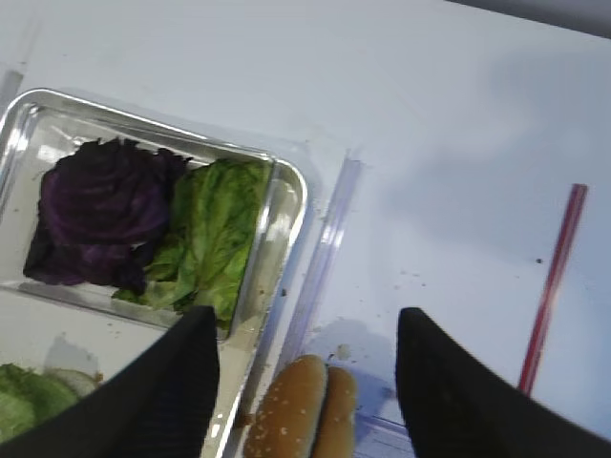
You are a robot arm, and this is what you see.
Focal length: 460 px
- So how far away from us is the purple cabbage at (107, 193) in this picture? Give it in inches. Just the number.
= 12.9
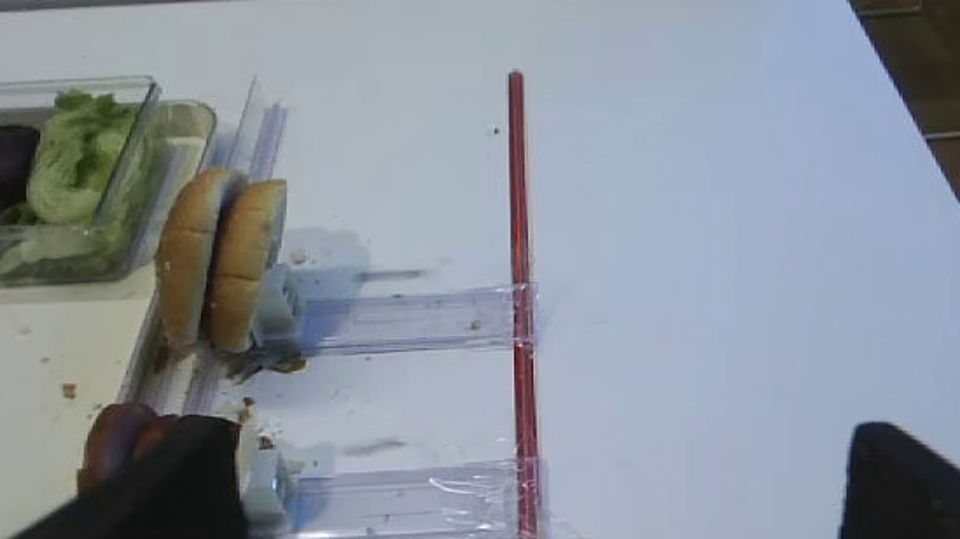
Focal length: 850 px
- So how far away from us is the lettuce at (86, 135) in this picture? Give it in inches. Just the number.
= 20.4
